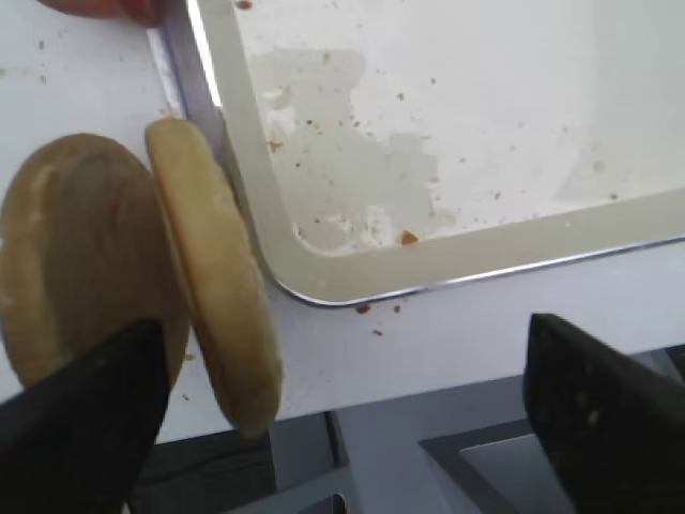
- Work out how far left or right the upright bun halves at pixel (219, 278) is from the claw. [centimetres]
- left by 2.8 centimetres
